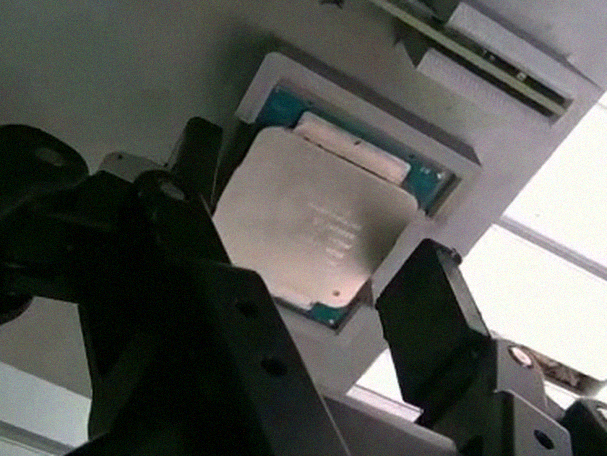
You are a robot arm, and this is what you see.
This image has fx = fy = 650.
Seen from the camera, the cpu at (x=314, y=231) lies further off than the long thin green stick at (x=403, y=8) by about 0.036 meters.
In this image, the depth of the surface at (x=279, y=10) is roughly 0.146 meters.
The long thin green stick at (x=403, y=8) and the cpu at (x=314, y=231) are 0.057 meters apart.
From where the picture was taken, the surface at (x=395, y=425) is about 0.092 meters away.
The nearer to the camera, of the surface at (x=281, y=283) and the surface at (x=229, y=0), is the surface at (x=229, y=0).
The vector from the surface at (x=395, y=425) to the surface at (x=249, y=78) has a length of 0.093 meters.
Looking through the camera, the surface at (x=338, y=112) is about 0.147 meters away.
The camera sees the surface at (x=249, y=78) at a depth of 0.154 meters.
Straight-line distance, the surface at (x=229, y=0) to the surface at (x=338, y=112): 0.035 meters.
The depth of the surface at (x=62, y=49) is 0.150 meters.
